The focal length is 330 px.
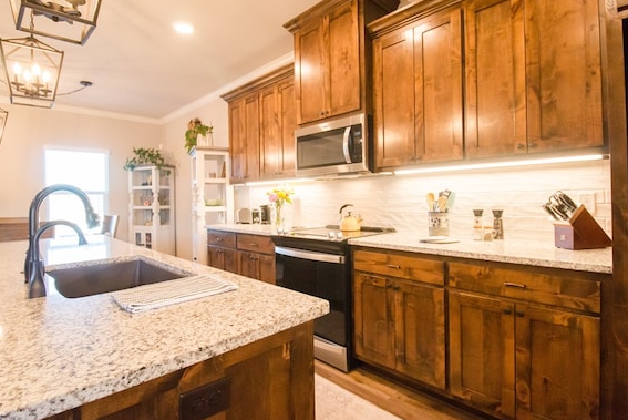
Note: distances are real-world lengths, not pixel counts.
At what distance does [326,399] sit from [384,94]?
2.13 metres

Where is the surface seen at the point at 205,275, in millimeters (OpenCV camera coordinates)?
(-395, 236, 1188)

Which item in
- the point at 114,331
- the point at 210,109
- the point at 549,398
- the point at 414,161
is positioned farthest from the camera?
the point at 210,109

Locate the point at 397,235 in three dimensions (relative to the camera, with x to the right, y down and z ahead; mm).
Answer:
(628, 192, 2535)

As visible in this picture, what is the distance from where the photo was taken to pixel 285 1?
8.61ft

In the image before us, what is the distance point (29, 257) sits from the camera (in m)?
1.01

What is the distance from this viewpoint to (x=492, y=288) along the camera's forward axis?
171cm

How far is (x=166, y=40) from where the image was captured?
3113mm

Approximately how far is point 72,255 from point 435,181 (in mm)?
2394

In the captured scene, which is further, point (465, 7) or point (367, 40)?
point (367, 40)

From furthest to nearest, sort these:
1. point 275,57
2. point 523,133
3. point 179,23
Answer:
point 275,57 → point 179,23 → point 523,133

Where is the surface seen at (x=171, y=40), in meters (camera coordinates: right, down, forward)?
(-1.38, -1.64, 3.12)

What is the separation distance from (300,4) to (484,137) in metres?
1.82

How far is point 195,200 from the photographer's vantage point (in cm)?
431

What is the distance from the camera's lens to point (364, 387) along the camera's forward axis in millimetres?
2191

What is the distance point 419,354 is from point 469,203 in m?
1.10

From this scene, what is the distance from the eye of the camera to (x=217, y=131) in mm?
4706

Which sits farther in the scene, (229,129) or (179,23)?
(229,129)

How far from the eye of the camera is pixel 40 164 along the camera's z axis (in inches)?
188

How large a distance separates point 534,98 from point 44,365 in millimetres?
2300

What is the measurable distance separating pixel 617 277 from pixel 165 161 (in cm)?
610

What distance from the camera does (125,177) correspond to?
563 cm

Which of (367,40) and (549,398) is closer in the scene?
(549,398)
